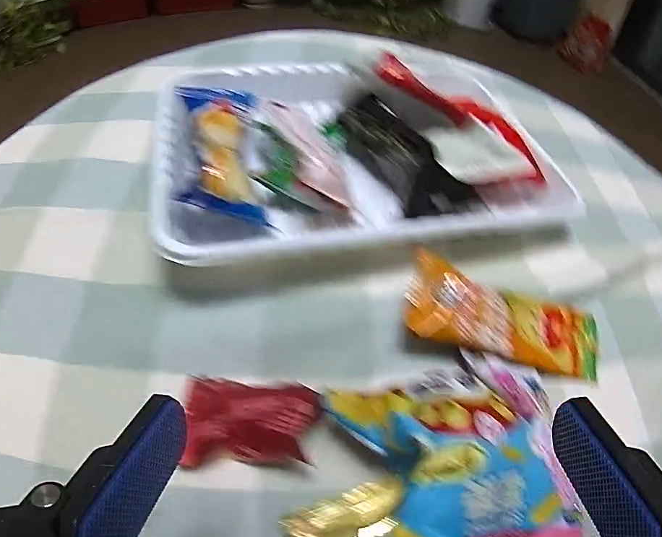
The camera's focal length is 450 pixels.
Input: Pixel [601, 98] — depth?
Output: about 166 cm
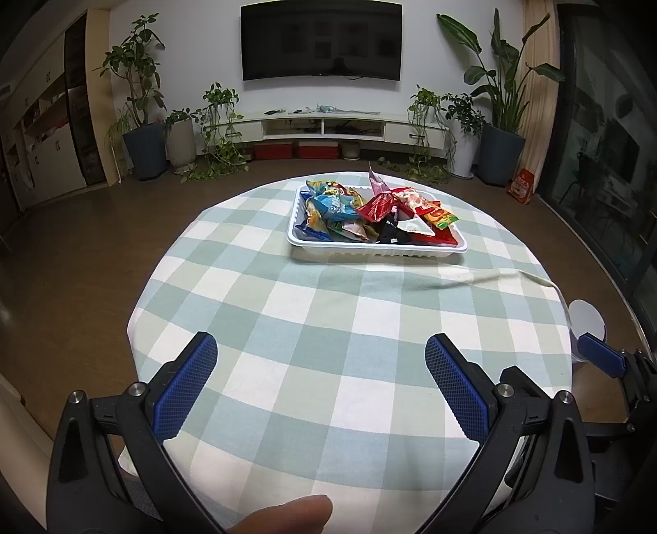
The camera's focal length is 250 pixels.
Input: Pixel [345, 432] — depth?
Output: about 19 cm
